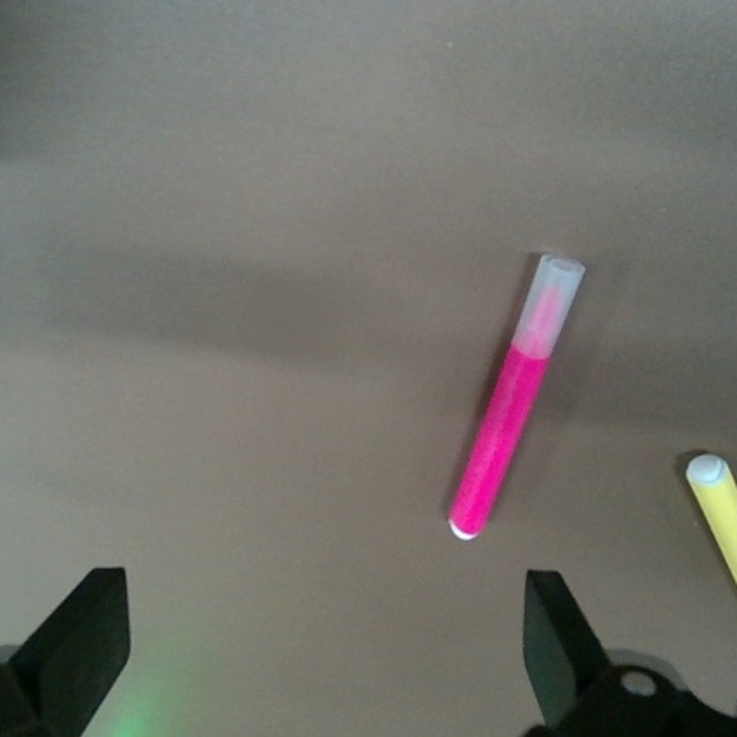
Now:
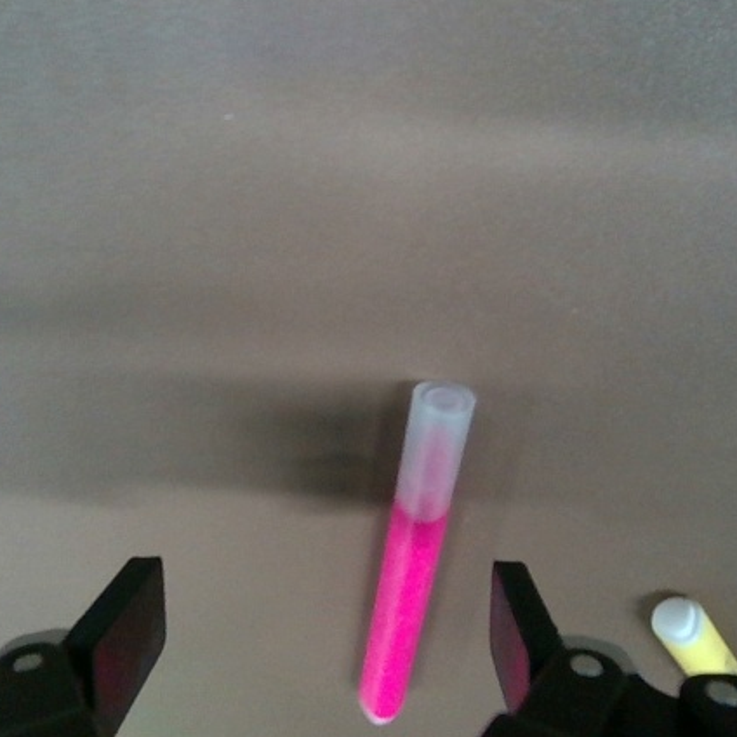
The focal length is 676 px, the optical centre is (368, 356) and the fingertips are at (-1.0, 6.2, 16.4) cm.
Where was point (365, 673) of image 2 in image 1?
[460, 492]
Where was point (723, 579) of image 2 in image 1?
out of view
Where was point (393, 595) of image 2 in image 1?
[497, 422]
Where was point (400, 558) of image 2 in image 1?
[508, 390]
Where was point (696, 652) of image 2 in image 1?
[716, 493]
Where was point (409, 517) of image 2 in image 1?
[522, 355]
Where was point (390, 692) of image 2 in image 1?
[477, 511]
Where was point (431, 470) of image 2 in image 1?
[545, 318]
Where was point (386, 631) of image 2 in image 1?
[486, 455]
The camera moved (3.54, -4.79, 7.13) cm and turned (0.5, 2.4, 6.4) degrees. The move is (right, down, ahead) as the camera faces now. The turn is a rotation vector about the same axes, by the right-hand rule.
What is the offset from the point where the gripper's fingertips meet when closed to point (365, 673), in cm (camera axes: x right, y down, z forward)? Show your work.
Same point in image 1: (460, 492)
Lens distortion: small
Corrected for the turn = (460, 492) rotated by (-0.5, -2.4, -6.4) degrees = (446, 488)
Parallax in y = 488 - 673 = -185 px
Pixels from centre = 488 - 356 = 132 px
Depth = (focal length × move down - pixels from centre × move ahead) / parallax = (676 × (-4.79) - 132 × 7.13) / (-185) = (-3238.04 - 941.16) / (-185) = -4179.2 / (-185) = 22.6 cm
Right of the camera = (x - centre x) × depth / focal length = (365 - 368) × 22.6 / 676 = -0.1 cm
Down from the camera = (y - centre y) × depth / focal length = (673 - 356) × 22.6 / 676 = 10.6 cm
Offset = (right, down, depth) - fingertips = (-0.1, 10.6, 22.6) - (-1.0, 6.2, 16.4) = (0.9, 4.4, 6.2) cm
Would the fingertips close on that exact spot? no
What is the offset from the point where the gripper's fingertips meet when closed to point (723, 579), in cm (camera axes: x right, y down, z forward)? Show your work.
Same point in image 1: out of view, so can't triangulate
Depth ≈ 20.3 cm
Right of the camera ≈ 10.8 cm
Down from the camera ≈ 6.8 cm
Offset = (right, down, depth) - fingertips = (10.8, 6.8, 20.3) - (-1.0, 6.2, 16.4) = (11.8, 0.6, 3.9) cm
Would the fingertips close on that exact spot? no
